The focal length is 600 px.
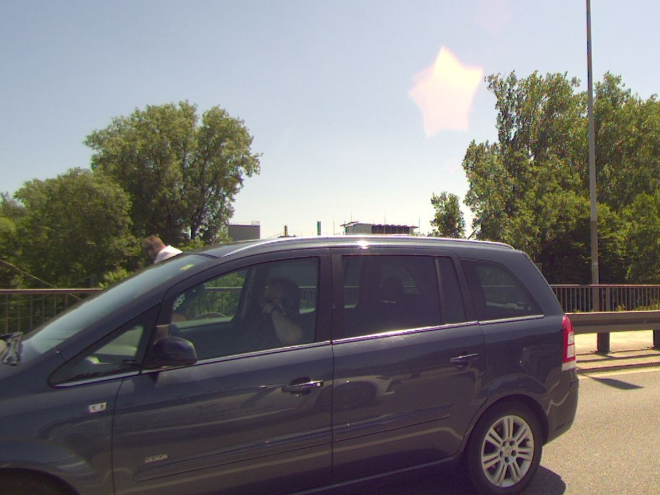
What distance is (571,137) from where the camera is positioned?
59477 mm

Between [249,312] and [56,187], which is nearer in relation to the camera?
[249,312]

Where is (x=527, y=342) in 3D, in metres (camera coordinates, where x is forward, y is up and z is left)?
(3.77, -0.59, -1.28)

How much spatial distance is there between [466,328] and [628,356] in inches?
241

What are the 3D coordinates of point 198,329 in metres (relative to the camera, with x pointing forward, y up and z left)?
(3.05, -0.38, 0.63)

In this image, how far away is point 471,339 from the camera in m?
3.63

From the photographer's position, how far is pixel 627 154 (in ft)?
205

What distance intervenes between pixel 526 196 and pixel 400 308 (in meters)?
42.7

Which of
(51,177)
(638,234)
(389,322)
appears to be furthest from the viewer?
(51,177)

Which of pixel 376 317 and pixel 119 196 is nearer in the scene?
pixel 376 317

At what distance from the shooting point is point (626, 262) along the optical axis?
40.9 metres

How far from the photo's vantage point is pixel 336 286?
3.73 m

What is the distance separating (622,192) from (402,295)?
59279mm

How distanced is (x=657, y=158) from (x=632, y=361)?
2430 inches

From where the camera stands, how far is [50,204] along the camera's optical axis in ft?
276

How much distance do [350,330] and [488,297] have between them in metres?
0.94

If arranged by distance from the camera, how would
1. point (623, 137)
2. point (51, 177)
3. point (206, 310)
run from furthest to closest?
point (51, 177) → point (623, 137) → point (206, 310)

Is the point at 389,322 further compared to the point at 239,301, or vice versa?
the point at 389,322

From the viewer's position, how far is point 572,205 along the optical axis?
42441 mm

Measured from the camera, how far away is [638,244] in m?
42.3

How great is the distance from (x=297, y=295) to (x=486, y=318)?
1.65 m

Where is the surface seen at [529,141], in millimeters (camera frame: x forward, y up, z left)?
(65634, 11495, -22552)

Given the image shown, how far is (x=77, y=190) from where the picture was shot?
76.6 meters
